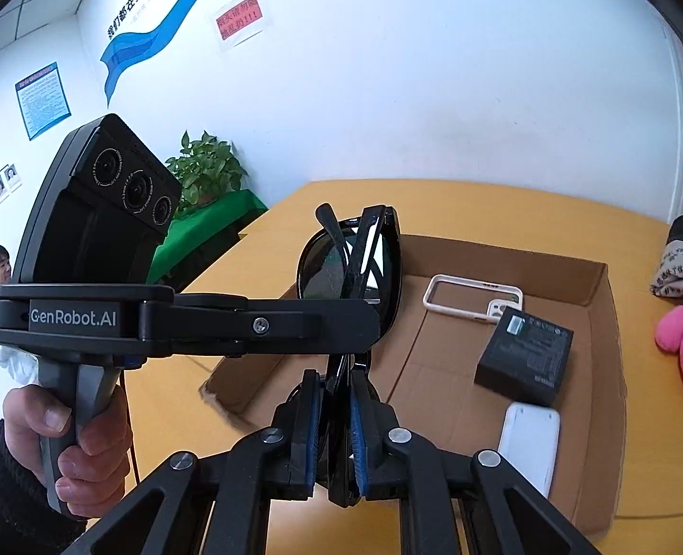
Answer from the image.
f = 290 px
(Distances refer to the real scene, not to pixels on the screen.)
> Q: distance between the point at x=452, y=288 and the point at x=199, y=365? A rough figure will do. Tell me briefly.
About 17 in.
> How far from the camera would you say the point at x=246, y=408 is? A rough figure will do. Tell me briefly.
The camera is 14 in from the point at x=246, y=408.
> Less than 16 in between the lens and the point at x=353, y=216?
no
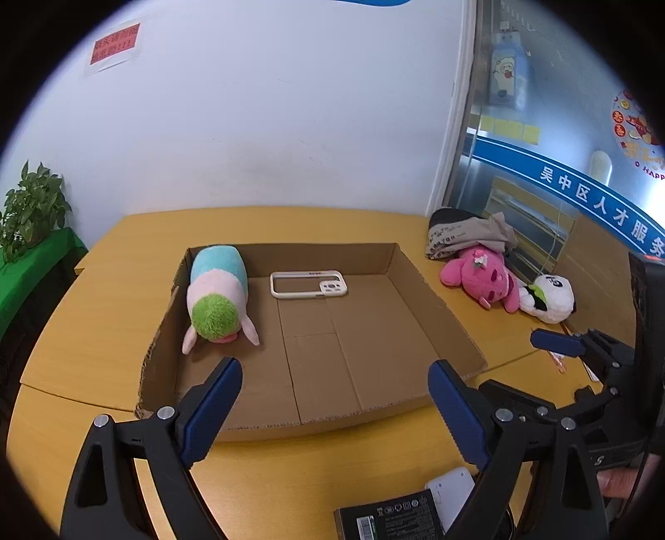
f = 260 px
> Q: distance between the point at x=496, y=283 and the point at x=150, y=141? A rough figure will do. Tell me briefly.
About 45 in.
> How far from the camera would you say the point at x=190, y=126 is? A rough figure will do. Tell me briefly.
The camera is 25 in from the point at x=190, y=126.
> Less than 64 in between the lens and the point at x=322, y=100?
yes
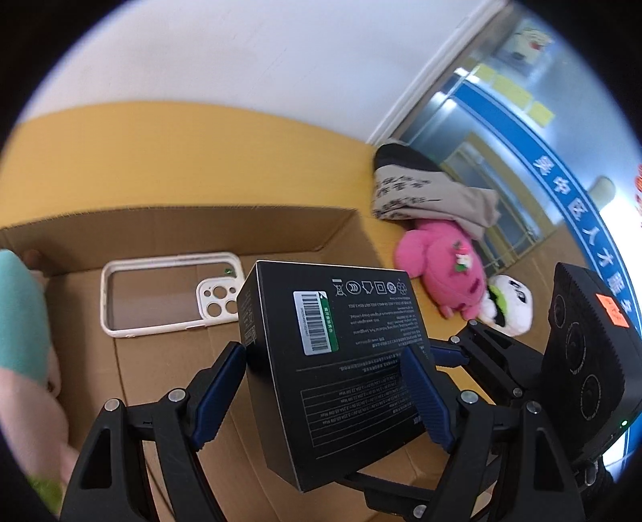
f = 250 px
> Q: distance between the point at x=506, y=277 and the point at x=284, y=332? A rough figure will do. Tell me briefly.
About 24 in.
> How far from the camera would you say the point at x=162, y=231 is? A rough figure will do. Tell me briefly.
The camera is 7 in from the point at x=162, y=231.
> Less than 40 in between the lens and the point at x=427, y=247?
yes
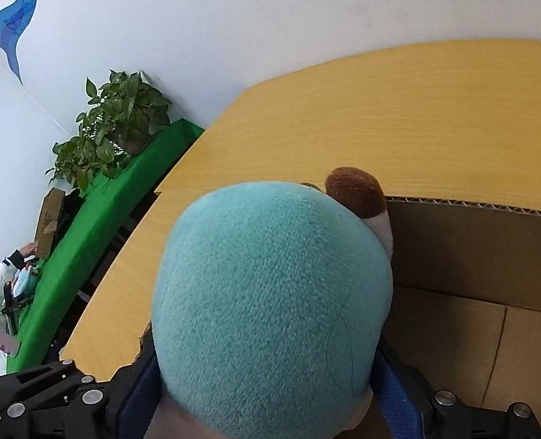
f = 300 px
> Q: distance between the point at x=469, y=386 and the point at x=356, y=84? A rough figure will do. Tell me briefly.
About 17 in.
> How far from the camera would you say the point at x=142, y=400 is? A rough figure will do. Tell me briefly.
The camera is 3 in from the point at x=142, y=400.
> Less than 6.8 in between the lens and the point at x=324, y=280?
yes
